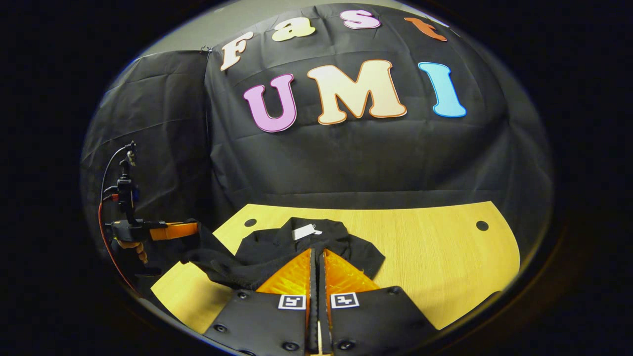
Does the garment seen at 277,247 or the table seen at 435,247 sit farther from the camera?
The garment.
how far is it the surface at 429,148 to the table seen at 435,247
Approx. 446 mm.
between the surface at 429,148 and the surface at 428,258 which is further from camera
The surface at 429,148.
